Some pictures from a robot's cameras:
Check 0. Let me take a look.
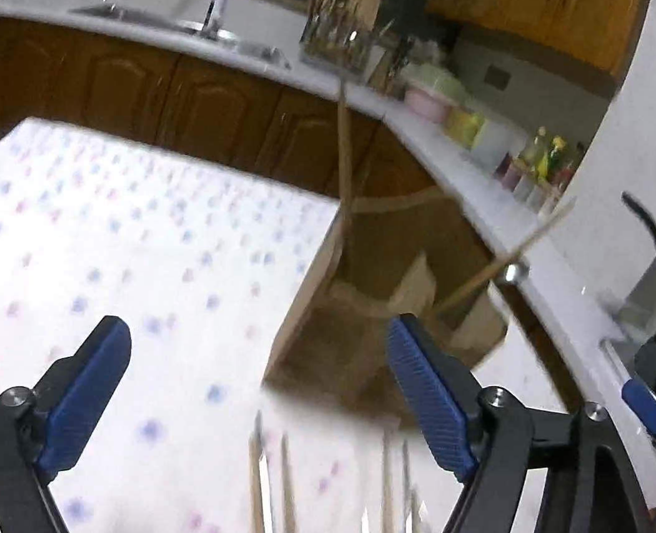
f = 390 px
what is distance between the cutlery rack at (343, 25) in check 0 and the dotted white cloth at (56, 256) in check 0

From the cutlery rack at (343, 25) in check 0 to the dotted white cloth at (56, 256) in check 0 it is 1448 mm.

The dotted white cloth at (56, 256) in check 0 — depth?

The camera is separated from the dotted white cloth at (56, 256) in check 0 by 281 mm.

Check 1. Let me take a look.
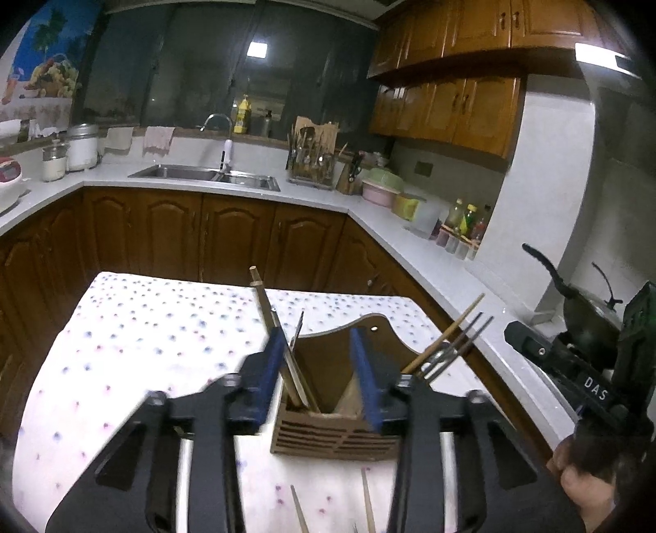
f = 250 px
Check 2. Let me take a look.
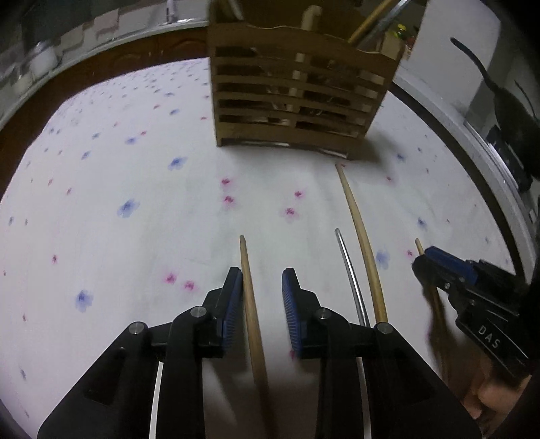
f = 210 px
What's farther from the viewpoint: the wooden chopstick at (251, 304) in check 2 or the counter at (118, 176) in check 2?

Of the wooden chopstick at (251, 304) in check 2 and the counter at (118, 176) in check 2, the one with the larger depth is the counter.

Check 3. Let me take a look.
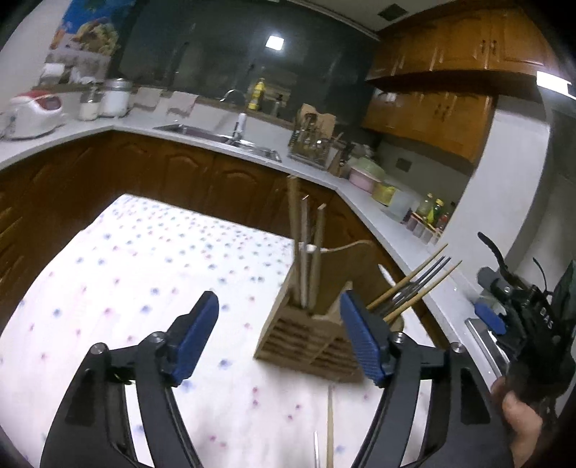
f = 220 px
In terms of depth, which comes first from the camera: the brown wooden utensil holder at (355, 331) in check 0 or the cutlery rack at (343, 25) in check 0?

From the camera's viewpoint, the closer of the brown wooden utensil holder at (355, 331) in check 0 and the cutlery rack at (343, 25) in check 0 is the brown wooden utensil holder.

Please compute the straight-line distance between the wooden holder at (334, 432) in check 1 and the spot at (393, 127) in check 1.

The distance from the wooden holder at (334, 432) in check 1 to the spot at (393, 127) in check 1 is 1599 mm.

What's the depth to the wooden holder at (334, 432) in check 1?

Seen from the camera, the wooden holder at (334, 432) in check 1 lies at a depth of 204 mm.

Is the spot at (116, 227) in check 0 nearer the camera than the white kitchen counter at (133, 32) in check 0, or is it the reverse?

Comparing the spot at (116, 227) in check 0 and the white kitchen counter at (133, 32) in check 0, the smaller distance from the camera belongs to the spot at (116, 227) in check 0.

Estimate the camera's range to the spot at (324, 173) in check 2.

The camera depth at the spot at (324, 173) in check 2 is 178 mm.

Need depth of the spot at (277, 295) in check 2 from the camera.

From where the picture was taken, the spot at (277, 295) in check 2 is about 121 mm away.

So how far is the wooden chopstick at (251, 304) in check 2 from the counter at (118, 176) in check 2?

The actual distance between the wooden chopstick at (251, 304) in check 2 and the counter at (118, 176) in check 2 is close to 159 mm.

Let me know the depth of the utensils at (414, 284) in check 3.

Relative to the camera, the utensils at (414, 284) in check 3 sits at a depth of 230 mm.

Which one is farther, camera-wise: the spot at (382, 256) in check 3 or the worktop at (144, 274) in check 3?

Ranking the spot at (382, 256) in check 3 and the worktop at (144, 274) in check 3 by depth, the farther comes out as the spot at (382, 256) in check 3.

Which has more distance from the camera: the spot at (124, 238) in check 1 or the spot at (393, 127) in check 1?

Of the pair the spot at (393, 127) in check 1 and the spot at (124, 238) in check 1, the one farther out is the spot at (393, 127) in check 1.

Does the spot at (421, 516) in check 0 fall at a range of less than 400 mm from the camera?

Yes.

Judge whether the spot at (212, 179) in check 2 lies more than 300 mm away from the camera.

No.

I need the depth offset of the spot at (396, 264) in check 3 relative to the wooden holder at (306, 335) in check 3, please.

The spot at (396, 264) in check 3 is more remote from the camera than the wooden holder at (306, 335) in check 3 by 428 mm.

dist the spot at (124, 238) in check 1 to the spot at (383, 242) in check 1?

The vector from the spot at (124, 238) in check 1 to the spot at (383, 242) in check 1 has a length of 1238 mm.

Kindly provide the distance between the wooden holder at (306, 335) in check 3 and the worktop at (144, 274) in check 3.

The vector from the wooden holder at (306, 335) in check 3 to the worktop at (144, 274) in check 3 has a length of 262 mm.

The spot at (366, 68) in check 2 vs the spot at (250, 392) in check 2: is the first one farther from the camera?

Yes.

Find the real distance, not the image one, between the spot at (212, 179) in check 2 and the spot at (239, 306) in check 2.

Taking depth into account, the spot at (212, 179) in check 2 and the spot at (239, 306) in check 2 are 100 mm apart.

